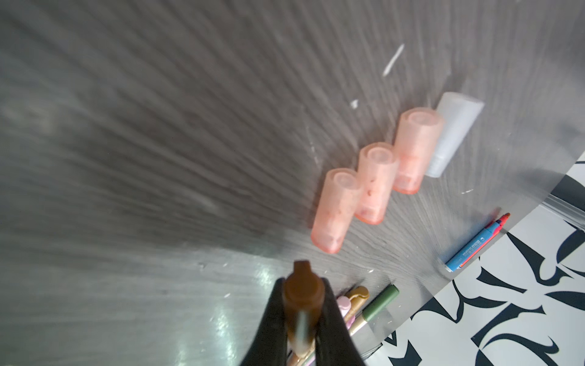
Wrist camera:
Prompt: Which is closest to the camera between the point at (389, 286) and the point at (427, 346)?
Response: point at (389, 286)

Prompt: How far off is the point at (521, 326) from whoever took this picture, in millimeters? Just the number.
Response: 593

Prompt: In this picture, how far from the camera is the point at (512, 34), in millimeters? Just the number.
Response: 92

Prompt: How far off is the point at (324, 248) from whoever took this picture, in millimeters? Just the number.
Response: 94

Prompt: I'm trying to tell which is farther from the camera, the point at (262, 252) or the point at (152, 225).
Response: point at (262, 252)

